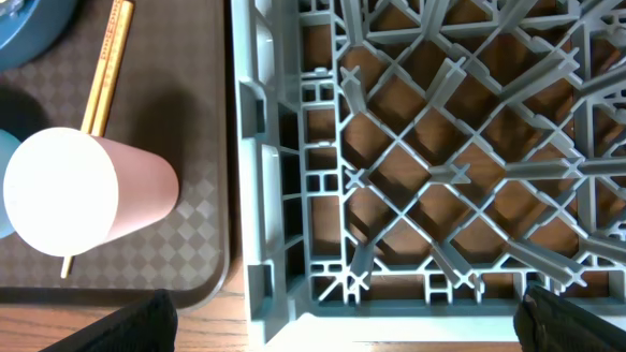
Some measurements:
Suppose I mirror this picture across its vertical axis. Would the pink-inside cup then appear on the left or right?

Right.

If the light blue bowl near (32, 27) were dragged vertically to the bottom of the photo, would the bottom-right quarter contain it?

No.

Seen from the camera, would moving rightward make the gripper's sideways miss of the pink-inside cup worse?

Yes.

